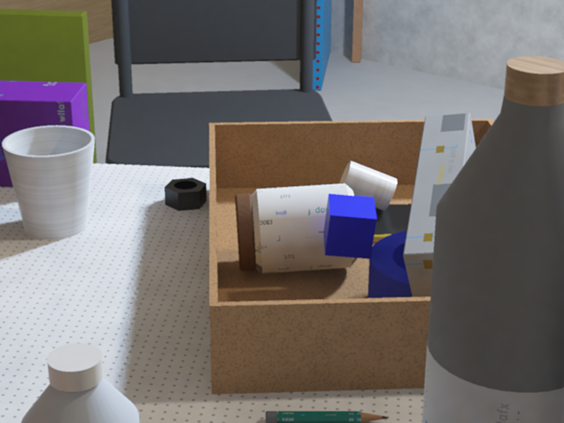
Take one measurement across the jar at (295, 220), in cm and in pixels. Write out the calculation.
Real span ≈ 7.4 cm
Opposite edges: (293, 187), (298, 270)
Span in pixels = √((298 − 293)² + (270 − 187)²) = 83 px
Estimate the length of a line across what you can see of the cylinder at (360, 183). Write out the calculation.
Real span ≈ 5.3 cm
Opposite edges: (342, 176), (392, 195)
Span in pixels = √((392 − 342)² + (195 − 176)²) = 53 px
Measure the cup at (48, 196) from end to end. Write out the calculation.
Real span ≈ 11.6 cm
Opposite edges: (48, 126), (48, 239)
Span in pixels = 239 − 126 = 113 px
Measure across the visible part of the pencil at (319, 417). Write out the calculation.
Real span ≈ 8.8 cm
Opposite edges: (265, 417), (388, 417)
Span in pixels = 388 − 265 = 123 px
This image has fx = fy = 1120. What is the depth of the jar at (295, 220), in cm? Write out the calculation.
Distance = focal length × real span / span in pixels = 1120 × 7.4 / 83 = 99.9 cm
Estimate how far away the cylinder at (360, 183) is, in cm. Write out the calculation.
Distance = focal length × real span / span in pixels = 1120 × 5.3 / 53 = 112.0 cm
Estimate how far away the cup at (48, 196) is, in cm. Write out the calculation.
Distance = focal length × real span / span in pixels = 1120 × 11.6 / 113 = 115.0 cm
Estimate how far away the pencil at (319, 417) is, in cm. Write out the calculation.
Distance = focal length × real span / span in pixels = 1120 × 8.8 / 123 = 80.1 cm
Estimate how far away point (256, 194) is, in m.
0.985
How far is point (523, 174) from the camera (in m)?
0.528
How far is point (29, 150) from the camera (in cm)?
110.5
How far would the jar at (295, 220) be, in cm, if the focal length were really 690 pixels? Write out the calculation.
Distance = focal length × real span / span in pixels = 690 × 7.4 / 83 = 61.5 cm
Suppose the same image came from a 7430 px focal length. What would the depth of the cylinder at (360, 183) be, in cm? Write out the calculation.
Distance = focal length × real span / span in pixels = 7430 × 5.3 / 53 = 743.0 cm
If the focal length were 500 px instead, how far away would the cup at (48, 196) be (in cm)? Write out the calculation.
Distance = focal length × real span / span in pixels = 500 × 11.6 / 113 = 51.3 cm
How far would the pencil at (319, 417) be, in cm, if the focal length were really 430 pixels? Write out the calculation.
Distance = focal length × real span / span in pixels = 430 × 8.8 / 123 = 30.8 cm
